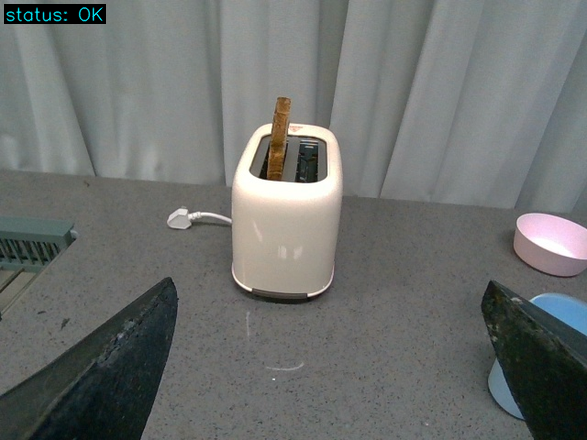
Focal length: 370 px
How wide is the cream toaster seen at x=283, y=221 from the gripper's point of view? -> roughly 121mm
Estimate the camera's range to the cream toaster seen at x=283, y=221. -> roughly 404mm
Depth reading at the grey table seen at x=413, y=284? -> roughly 519mm
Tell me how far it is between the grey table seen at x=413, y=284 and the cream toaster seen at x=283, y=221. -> roughly 232mm
